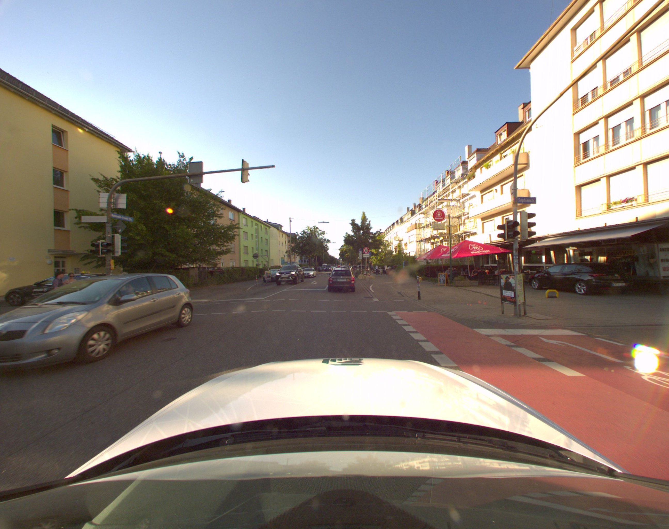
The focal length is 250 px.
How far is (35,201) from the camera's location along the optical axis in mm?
15394

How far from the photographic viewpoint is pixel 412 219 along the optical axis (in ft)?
163

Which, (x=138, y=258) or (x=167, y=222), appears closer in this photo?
(x=138, y=258)

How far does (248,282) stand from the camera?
2759cm

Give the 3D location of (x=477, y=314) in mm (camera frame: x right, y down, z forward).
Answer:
(4298, 1599, 7801)

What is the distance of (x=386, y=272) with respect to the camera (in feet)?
123

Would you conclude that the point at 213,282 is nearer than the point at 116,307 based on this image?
No

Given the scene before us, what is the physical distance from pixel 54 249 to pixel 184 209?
7988mm

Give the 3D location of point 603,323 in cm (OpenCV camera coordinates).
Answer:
(677, 153, 642)

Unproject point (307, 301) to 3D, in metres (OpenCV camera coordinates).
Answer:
(-1.41, 1.68, 11.22)

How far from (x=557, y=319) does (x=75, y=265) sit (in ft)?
88.0

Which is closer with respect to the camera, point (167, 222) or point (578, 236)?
point (578, 236)

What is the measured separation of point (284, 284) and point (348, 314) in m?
16.8

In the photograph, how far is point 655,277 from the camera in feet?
35.0

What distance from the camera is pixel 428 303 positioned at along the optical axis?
10.5 meters

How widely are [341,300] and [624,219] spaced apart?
13118 millimetres

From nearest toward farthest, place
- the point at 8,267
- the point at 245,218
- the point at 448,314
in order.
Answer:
1. the point at 448,314
2. the point at 8,267
3. the point at 245,218

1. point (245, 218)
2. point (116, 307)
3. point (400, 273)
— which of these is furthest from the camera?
point (245, 218)

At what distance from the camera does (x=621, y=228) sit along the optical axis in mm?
10865

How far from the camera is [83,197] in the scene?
1829 centimetres

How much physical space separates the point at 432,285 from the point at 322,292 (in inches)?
295

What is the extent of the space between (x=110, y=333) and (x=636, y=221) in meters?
16.7

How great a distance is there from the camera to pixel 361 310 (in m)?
8.79
